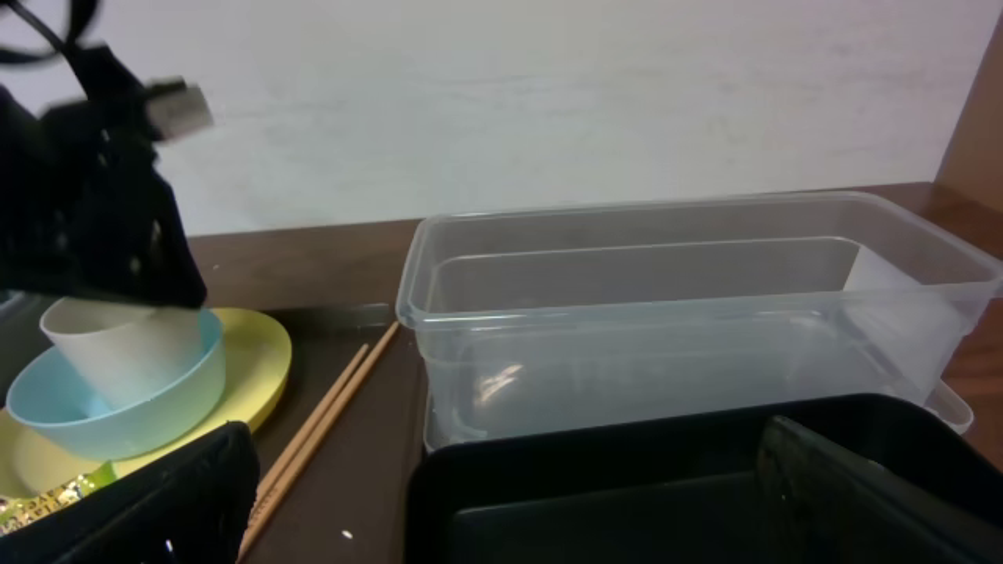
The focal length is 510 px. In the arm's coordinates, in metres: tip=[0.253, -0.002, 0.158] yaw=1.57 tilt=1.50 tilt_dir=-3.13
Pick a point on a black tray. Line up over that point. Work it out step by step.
Black tray: at (635, 492)
Spot straight below the gripper: below the picture
Gap right in the picture ≈ 0.058 m
Gap up in the picture ≈ 0.114 m
Picture right, in the arm's axes = (cos(yaw), sin(yaw)) = (cos(1.57), sin(1.57)) = (0.001, 1.000)
Picture up, in the arm's axes = (-sin(yaw), cos(yaw)) = (-1.000, 0.001)
Move = gap right × picture right + gap up × picture up = 0.058 × (0.001, 1.000) + 0.114 × (-1.000, 0.001) = (-0.114, 0.058) m
Goal = tip + move = (0.253, -0.002) + (-0.114, 0.058) = (0.139, 0.056) m
Distance to move = √((-0.114)² + 0.058²) = 0.128 m
Lined up already (within 0.02 m)? 0.128 ≥ 0.02, so no
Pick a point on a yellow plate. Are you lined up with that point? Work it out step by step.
Yellow plate: at (39, 464)
Spot straight below the gripper: below the picture
Gap right in the picture ≈ -0.298 m
Gap up in the picture ≈ 0.150 m
Picture right, in the arm's axes = (cos(yaw), sin(yaw)) = (cos(1.57), sin(1.57)) = (0.001, 1.000)
Picture up, in the arm's axes = (-sin(yaw), cos(yaw)) = (-1.000, 0.001)
Move = gap right × picture right + gap up × picture up = -0.298 × (0.001, 1.000) + 0.150 × (-1.000, 0.001) = (-0.150, -0.298) m
Goal = tip + move = (0.253, -0.002) + (-0.150, -0.298) = (0.103, -0.300) m
Distance to move = √((-0.150)² + (-0.298)²) = 0.334 m
Lined up (within 0.02 m)? 0.334 ≥ 0.02, so no
